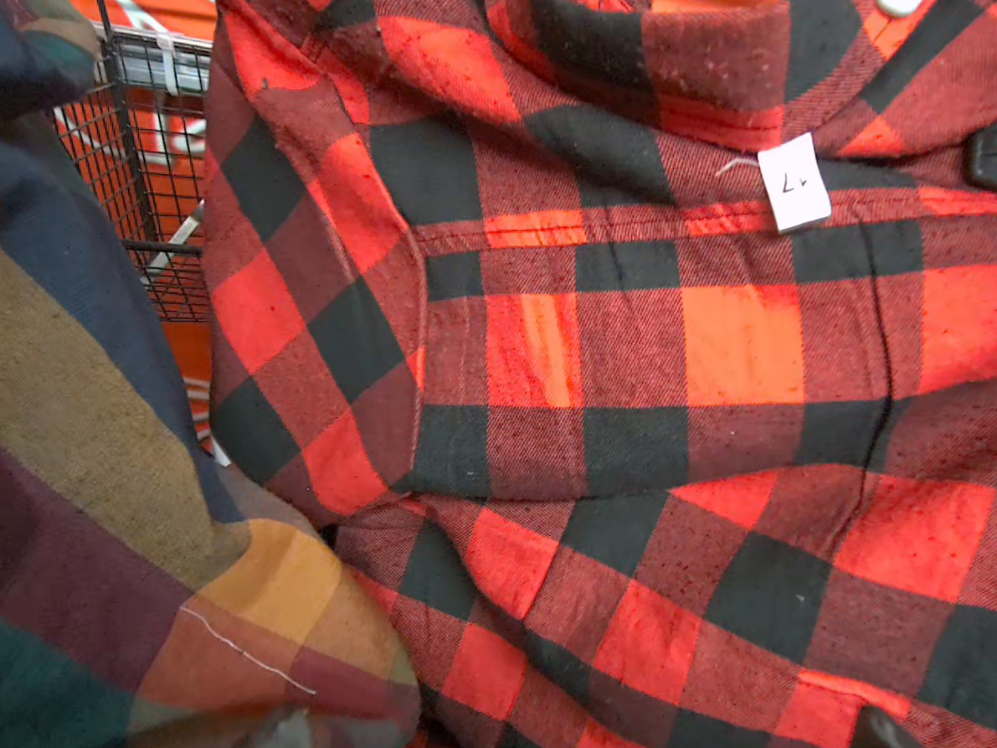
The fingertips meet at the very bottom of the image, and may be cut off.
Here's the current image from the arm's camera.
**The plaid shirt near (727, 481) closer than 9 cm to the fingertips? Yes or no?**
no

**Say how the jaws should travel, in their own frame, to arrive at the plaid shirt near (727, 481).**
right 6.1 cm; down 4.3 cm; forward 13.8 cm

